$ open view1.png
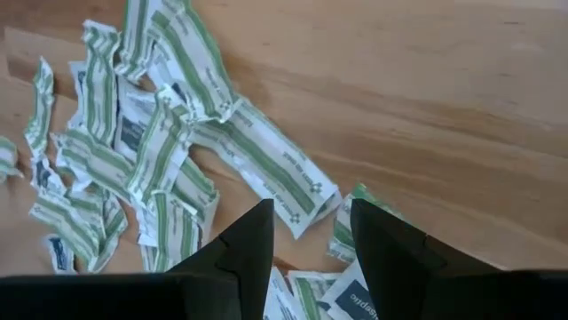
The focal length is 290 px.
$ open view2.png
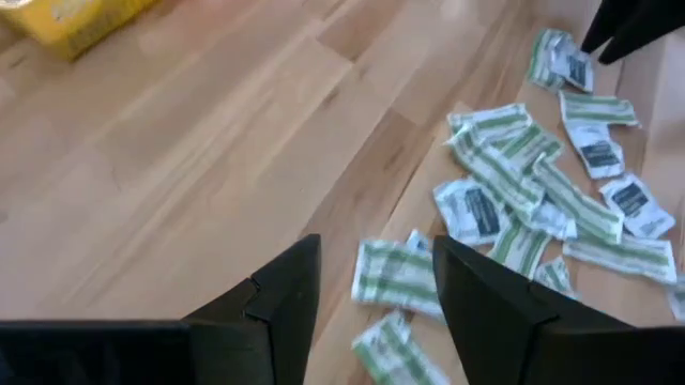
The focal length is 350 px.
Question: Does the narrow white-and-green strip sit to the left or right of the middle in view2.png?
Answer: right

